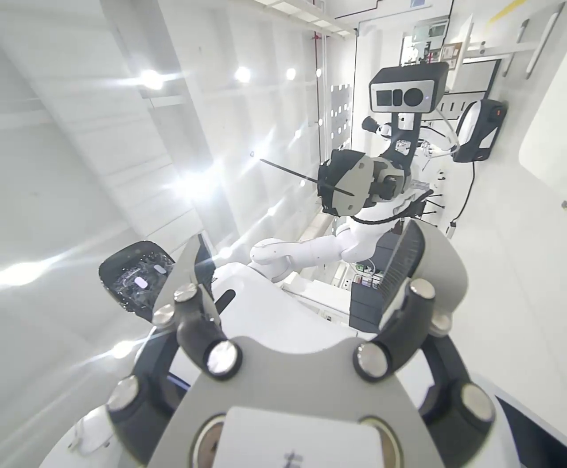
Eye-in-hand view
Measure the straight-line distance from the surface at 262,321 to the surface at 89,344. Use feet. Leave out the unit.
16.8

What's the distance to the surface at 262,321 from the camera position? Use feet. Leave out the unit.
1.3

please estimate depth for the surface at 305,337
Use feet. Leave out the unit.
1.2

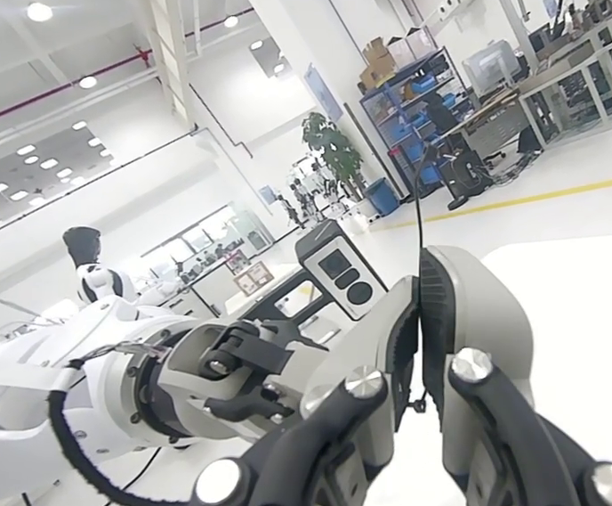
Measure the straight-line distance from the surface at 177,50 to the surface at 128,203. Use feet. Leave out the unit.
7.9

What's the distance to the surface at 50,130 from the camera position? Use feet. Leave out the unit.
24.1

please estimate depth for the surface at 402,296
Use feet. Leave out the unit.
0.4

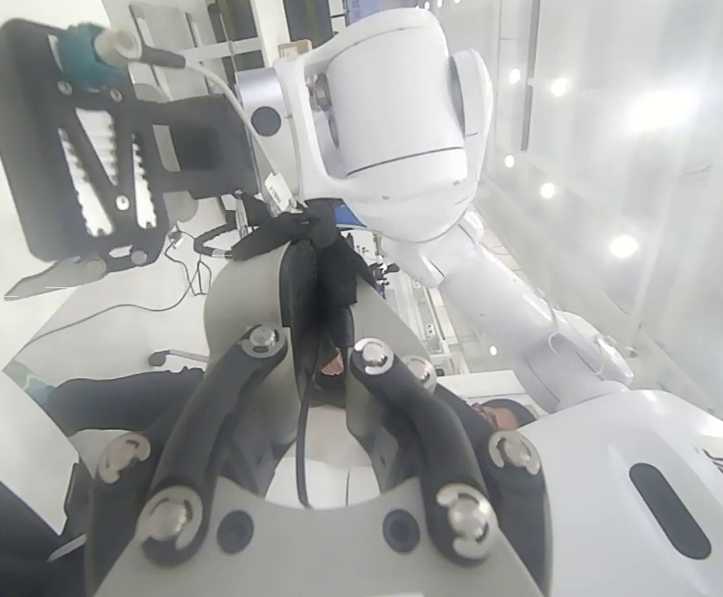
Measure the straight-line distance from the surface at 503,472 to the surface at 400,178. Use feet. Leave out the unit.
0.6

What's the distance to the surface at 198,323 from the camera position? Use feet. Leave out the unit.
6.6

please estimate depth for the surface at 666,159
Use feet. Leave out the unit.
12.2

